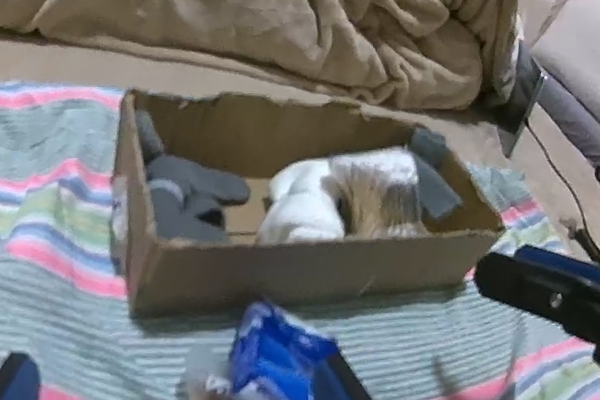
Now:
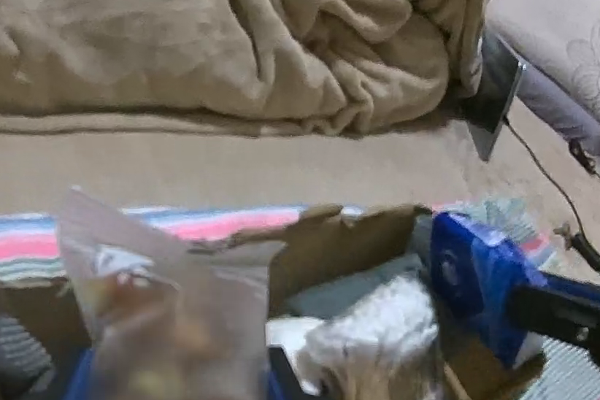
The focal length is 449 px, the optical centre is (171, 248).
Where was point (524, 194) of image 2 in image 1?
[537, 186]
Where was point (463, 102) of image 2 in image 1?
[495, 109]
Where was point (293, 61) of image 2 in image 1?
[346, 36]
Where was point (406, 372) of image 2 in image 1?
[394, 199]
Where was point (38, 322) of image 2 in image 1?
[161, 124]
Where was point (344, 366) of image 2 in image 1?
[351, 183]
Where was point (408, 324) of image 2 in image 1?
[396, 165]
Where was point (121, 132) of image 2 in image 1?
[209, 68]
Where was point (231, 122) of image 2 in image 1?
[294, 77]
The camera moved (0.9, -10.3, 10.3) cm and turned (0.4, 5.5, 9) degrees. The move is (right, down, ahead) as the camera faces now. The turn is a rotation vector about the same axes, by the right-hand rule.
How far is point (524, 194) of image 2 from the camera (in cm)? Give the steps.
Same point in image 1: (537, 186)
Lens distortion: too large to triangulate
Estimated depth ≈ 50.2 cm
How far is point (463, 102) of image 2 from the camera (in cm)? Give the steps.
Same point in image 1: (495, 109)
Lens distortion: too large to triangulate
Estimated depth ≈ 64.5 cm
